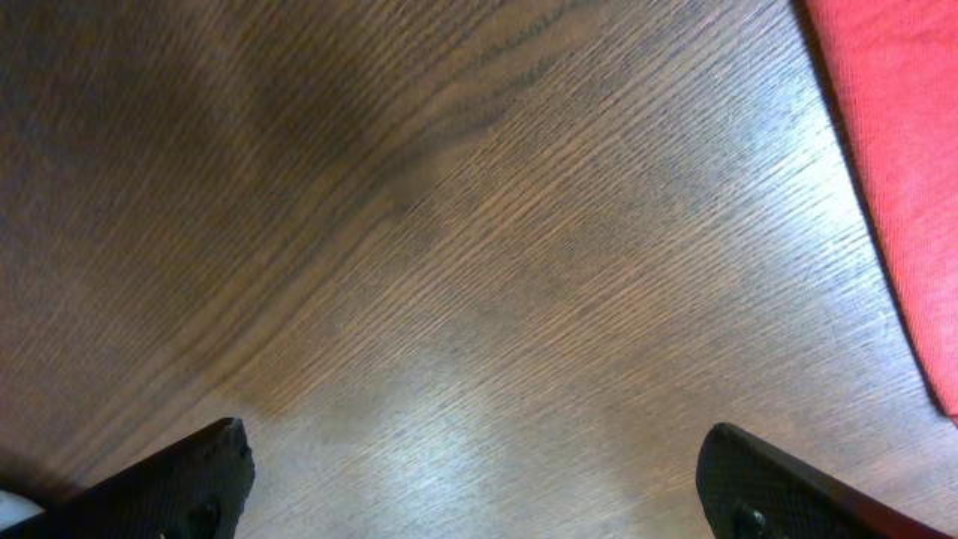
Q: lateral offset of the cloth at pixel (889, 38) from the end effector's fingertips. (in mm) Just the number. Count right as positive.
107
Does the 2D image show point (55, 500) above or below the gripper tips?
below
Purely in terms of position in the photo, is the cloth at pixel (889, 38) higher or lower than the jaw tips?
higher
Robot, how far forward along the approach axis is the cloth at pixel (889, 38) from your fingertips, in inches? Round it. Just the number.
3
